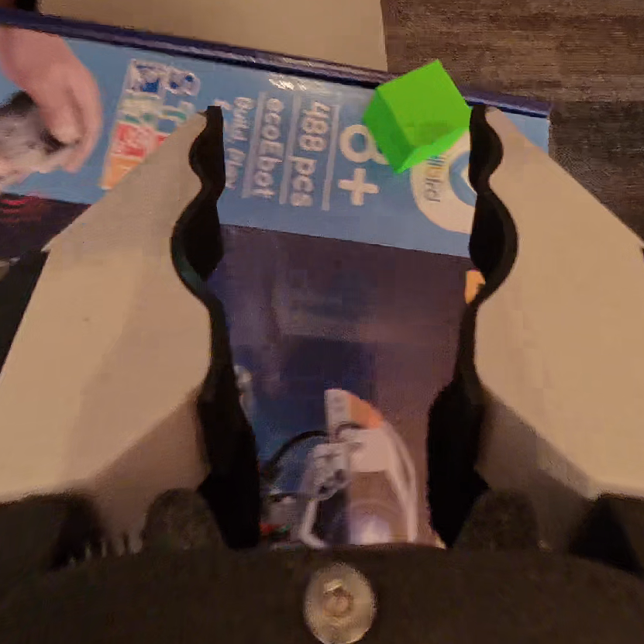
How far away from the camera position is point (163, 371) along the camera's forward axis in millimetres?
77

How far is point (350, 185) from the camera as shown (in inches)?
8.45

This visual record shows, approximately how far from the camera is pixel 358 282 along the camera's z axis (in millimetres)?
213

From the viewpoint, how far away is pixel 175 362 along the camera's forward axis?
78 millimetres

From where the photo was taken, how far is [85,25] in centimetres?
20.6

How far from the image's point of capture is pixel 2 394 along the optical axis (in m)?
0.075

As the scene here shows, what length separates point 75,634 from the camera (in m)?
0.056
